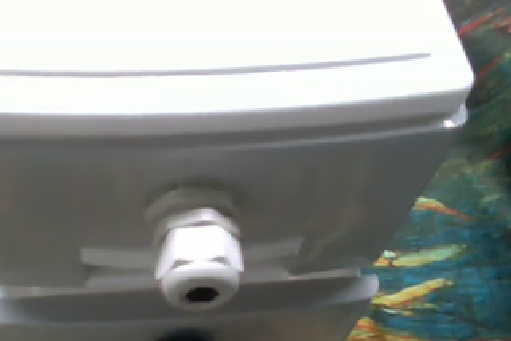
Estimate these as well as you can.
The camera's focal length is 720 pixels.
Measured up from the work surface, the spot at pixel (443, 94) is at 7.7 inches.
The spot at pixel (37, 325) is 3.6 inches above the work surface.
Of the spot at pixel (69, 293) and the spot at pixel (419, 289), the spot at pixel (69, 293) is higher.
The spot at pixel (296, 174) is 6.7 inches above the work surface.
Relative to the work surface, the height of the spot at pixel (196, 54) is 7.8 inches.
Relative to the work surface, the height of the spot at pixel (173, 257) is 6.5 inches.
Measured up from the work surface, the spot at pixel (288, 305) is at 3.6 inches.
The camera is 13.9 inches above the work surface.
